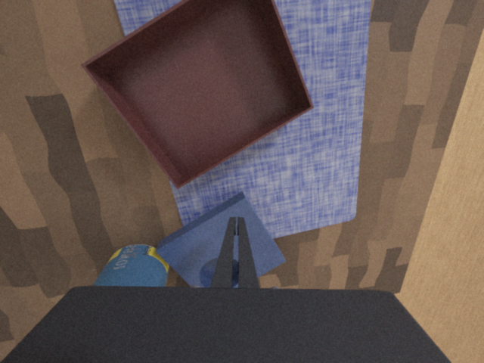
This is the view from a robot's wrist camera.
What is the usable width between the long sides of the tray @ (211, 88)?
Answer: 10.6 cm
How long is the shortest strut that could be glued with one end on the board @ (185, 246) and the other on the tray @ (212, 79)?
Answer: 4.7 cm
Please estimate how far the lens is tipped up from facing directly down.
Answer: 22°
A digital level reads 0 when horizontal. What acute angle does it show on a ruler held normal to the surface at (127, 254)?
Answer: 0°
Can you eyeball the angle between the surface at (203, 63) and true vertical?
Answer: 90°
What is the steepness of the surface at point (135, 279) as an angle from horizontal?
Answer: 90°
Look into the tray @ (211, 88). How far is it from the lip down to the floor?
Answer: 2.8 cm
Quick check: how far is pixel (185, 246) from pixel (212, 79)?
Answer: 17.0 cm
